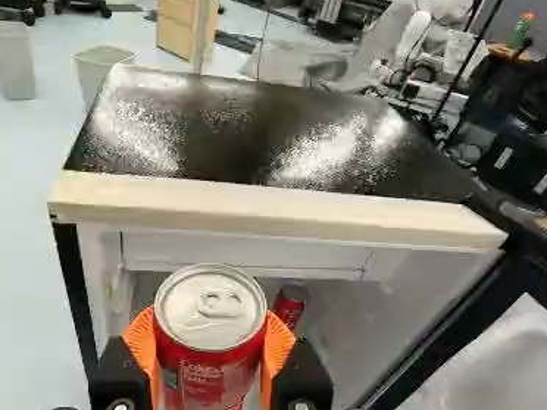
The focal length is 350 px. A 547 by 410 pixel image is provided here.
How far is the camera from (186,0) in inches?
123.00

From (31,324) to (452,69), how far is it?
2.53m

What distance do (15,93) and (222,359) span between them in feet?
8.88

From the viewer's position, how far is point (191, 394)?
158 millimetres

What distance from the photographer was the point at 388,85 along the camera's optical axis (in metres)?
2.40

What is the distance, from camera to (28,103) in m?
2.19

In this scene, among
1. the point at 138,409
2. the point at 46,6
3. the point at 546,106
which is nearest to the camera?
the point at 138,409

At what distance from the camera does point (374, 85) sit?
243.2 centimetres

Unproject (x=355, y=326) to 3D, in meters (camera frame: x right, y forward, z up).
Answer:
(0.139, 0.604, -0.210)

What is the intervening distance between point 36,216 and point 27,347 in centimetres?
65.2

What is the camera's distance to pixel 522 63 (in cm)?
247.6

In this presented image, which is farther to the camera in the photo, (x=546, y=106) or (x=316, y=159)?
(x=546, y=106)

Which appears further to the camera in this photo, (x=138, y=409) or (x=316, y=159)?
(x=316, y=159)

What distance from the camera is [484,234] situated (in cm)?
38.3

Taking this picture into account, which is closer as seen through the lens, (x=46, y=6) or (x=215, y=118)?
(x=215, y=118)

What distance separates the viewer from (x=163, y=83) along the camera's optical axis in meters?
0.53

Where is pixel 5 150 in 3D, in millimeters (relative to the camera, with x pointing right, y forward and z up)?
(-1387, 1690, 295)

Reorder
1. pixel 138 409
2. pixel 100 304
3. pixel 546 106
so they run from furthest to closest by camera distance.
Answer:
pixel 546 106, pixel 100 304, pixel 138 409

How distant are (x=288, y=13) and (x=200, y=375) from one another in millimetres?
8006

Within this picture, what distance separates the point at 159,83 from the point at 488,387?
559 millimetres

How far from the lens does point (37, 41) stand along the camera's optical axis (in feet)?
10.77

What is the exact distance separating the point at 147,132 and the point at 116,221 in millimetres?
144

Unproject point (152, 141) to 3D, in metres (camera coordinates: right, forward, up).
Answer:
(-0.131, 0.380, 0.068)
